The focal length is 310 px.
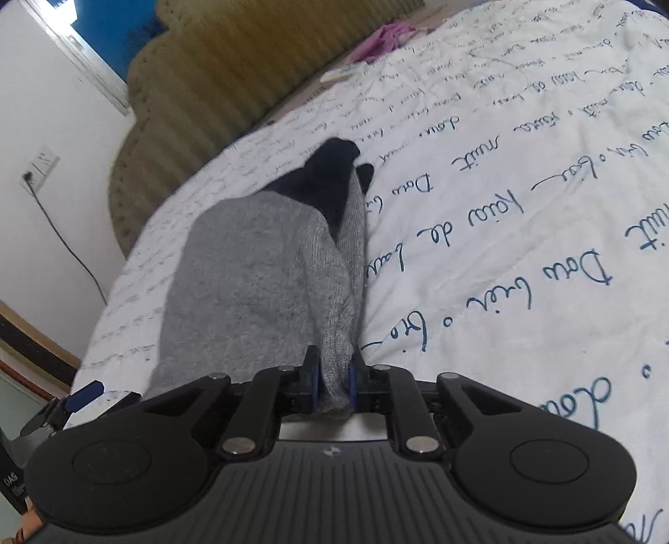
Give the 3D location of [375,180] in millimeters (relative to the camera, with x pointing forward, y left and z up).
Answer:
(277, -39, 92)

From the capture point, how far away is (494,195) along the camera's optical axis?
183 millimetres

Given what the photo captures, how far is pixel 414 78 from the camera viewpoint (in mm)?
397

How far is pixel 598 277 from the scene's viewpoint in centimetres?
11.2

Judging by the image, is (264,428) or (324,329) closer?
(264,428)

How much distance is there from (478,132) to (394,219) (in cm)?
11.8

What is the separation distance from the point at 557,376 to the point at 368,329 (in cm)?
10.9

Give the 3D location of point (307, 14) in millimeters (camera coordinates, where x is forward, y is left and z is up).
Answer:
(1041, 116, 1221)

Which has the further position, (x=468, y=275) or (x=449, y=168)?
(x=449, y=168)

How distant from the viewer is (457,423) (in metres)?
0.068

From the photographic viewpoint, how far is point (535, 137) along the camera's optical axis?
0.186 metres

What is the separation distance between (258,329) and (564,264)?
0.596ft

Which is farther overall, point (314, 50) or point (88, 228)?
point (314, 50)

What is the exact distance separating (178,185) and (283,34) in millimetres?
795

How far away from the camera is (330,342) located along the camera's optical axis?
0.457ft

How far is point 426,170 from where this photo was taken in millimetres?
242

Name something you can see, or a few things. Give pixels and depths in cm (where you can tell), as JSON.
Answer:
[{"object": "white bedsheet", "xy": [522, 209], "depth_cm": 16.3}, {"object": "grey knitted garment", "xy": [259, 285]}]

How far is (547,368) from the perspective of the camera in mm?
109
